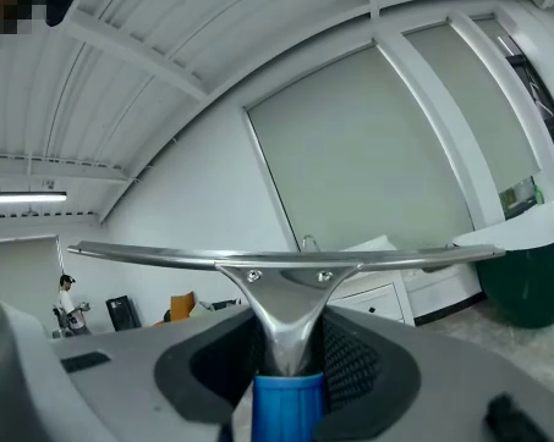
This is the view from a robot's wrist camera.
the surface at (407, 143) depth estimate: 1.34 meters
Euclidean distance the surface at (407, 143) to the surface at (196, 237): 2.45 meters
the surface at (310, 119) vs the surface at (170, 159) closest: The surface at (310, 119)
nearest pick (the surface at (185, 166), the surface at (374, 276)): The surface at (374, 276)
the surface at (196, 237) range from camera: 2.15 meters
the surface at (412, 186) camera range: 1.35 meters
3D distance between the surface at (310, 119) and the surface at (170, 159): 1.94 meters
